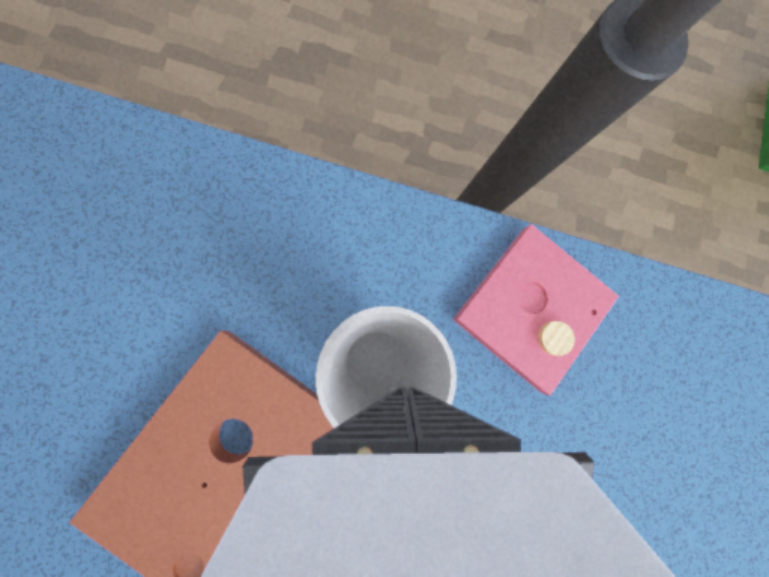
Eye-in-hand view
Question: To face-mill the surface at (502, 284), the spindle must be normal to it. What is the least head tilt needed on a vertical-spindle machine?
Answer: roughly 0 deg

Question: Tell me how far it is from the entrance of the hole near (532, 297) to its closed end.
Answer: roughly 5 mm

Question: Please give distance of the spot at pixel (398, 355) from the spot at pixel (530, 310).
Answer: roughly 118 mm

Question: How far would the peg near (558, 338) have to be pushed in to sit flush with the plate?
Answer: roughly 7 mm

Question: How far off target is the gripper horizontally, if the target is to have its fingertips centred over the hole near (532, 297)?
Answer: roughly 137 mm

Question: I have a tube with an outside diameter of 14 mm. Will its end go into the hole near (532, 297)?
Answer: yes

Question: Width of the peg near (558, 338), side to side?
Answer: roughly 27 mm

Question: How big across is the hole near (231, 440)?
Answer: roughly 31 mm

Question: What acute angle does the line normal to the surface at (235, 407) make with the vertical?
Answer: roughly 0 deg

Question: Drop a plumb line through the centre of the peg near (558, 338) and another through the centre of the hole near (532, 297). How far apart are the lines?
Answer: roughly 37 mm

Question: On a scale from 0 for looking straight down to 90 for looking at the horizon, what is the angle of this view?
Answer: roughly 9 deg

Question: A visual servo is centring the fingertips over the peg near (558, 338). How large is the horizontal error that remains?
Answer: roughly 141 mm

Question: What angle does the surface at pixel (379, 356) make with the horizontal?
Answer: roughly 0 deg

